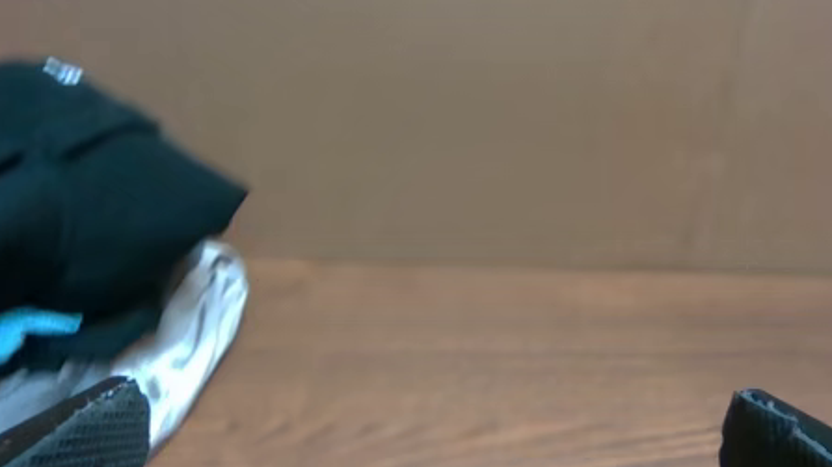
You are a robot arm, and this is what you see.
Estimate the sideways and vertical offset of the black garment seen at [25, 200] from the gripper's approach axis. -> 0.216 metres to the left; 0.066 metres down
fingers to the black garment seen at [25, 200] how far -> ~0.307 metres
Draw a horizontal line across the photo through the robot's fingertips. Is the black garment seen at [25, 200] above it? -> yes
